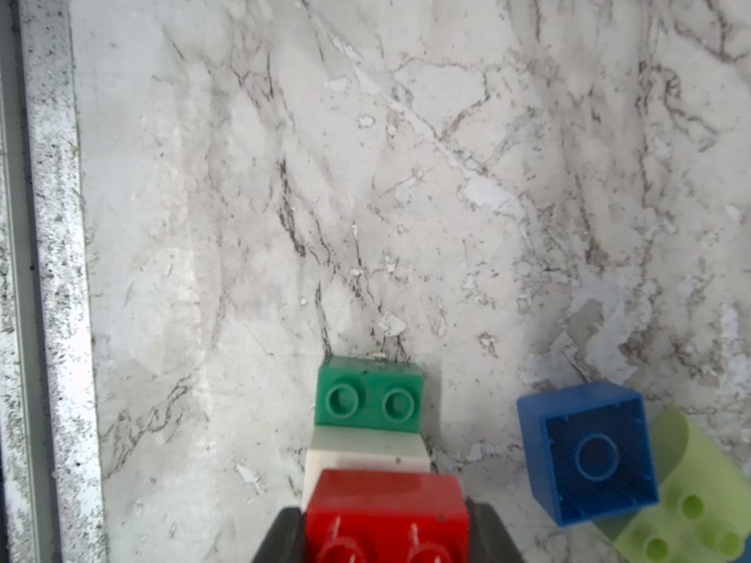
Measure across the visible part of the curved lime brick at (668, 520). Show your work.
Actual size ≈ 4.4 cm
Edge pixels: (630, 560), (728, 459)
Apparent size = √((728 − 630)² + (560 − 459)²) = 141 px
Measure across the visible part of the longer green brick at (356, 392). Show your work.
Actual size ≈ 3.1 cm
Edge pixels: (317, 389), (421, 399)
Apparent size = √((421 − 317)² + (399 − 389)²) = 104 px
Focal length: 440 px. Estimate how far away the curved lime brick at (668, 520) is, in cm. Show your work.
Distance = focal length × actual size ÷ apparent size = 440 × 4.4 ÷ 141 = 13.7 cm
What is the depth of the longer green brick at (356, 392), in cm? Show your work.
Distance = focal length × actual size ÷ apparent size = 440 × 3.1 ÷ 104 = 13.1 cm
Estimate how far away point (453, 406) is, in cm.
15.0
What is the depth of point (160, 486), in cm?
14.6
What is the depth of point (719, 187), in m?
0.153
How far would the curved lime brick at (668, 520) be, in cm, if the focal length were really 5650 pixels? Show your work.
Distance = focal length × actual size ÷ apparent size = 5650 × 4.4 ÷ 141 = 176.3 cm
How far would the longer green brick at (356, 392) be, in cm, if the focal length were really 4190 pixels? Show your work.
Distance = focal length × actual size ÷ apparent size = 4190 × 3.1 ÷ 104 = 124.9 cm
